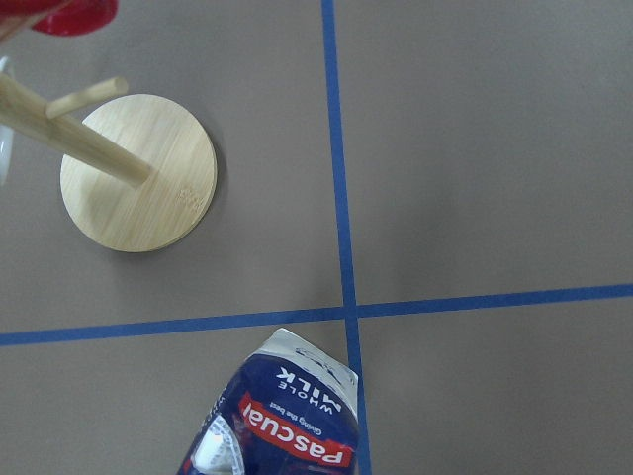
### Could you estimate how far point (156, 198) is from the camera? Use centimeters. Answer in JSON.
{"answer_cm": 36.2}

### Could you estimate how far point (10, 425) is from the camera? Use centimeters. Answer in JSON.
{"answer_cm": 36.7}

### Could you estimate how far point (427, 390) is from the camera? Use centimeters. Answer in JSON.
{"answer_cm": 35.4}

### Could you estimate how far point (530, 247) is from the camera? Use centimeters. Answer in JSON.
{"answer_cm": 35.8}

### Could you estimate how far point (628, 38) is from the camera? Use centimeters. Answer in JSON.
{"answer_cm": 36.8}

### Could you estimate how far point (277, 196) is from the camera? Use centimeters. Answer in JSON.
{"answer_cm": 37.1}

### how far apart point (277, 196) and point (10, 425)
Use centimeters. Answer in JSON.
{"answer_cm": 28.2}

